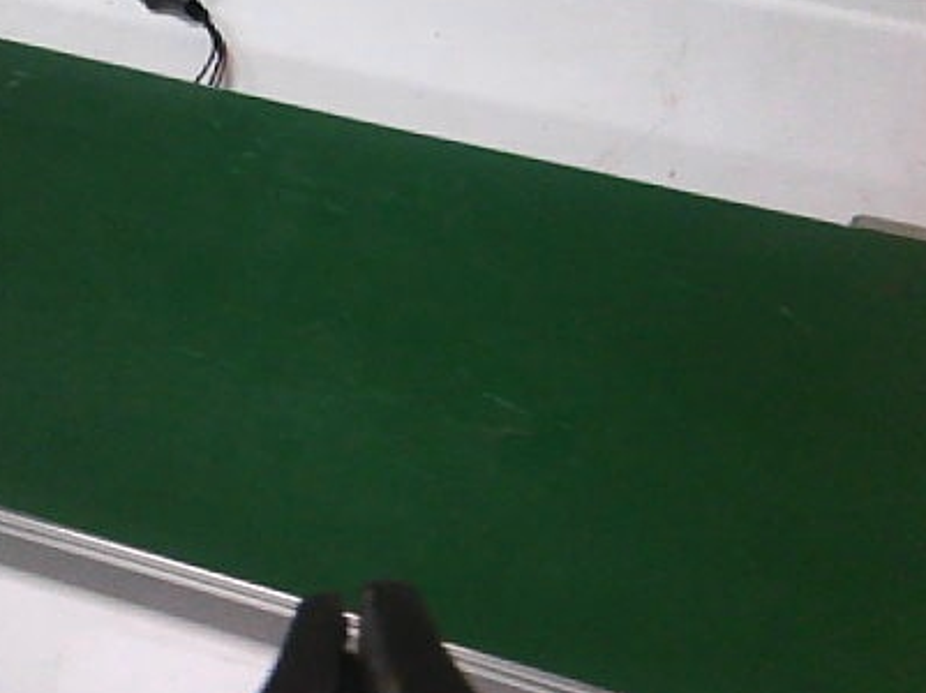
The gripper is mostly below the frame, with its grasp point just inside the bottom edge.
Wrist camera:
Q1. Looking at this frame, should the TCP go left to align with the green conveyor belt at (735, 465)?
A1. no

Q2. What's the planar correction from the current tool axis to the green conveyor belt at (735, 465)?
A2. 9.7 centimeters to the right and 5.3 centimeters down

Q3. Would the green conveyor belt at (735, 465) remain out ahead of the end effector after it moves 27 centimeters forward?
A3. no

